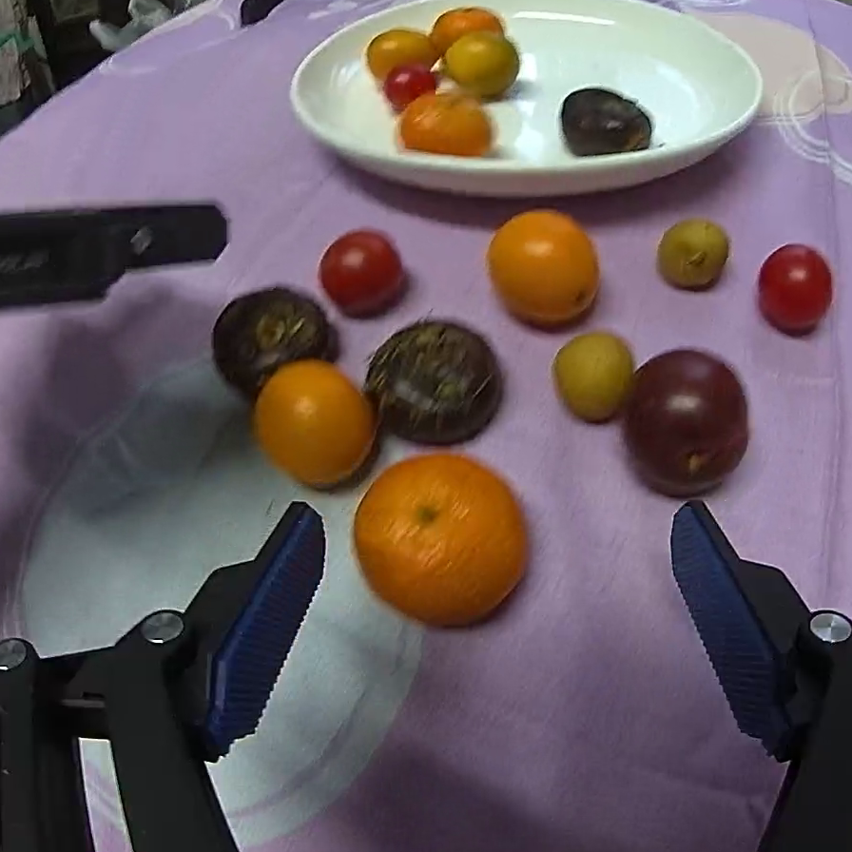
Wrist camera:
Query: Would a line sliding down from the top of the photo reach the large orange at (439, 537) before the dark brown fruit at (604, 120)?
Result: no
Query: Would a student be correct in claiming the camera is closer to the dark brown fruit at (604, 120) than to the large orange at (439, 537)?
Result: no
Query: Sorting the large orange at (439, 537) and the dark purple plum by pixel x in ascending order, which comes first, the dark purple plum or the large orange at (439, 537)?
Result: the large orange
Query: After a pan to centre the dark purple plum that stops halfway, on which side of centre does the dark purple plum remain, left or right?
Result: right
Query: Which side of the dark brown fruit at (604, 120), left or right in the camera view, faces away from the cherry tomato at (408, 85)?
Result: right
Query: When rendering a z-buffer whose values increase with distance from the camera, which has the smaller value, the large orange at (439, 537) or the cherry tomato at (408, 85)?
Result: the large orange
